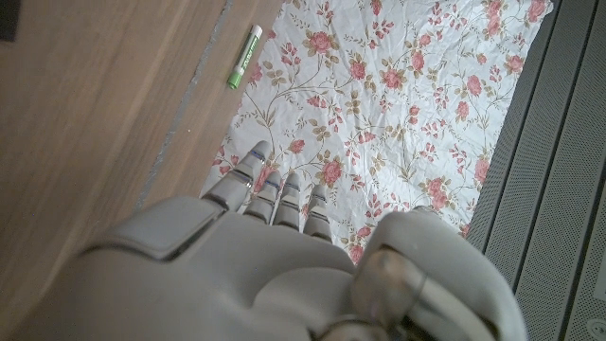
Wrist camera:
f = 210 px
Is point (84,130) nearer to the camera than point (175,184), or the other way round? point (84,130)
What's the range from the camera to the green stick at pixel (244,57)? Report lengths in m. approximately 0.399 meters
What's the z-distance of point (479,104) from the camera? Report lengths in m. approximately 0.719 meters
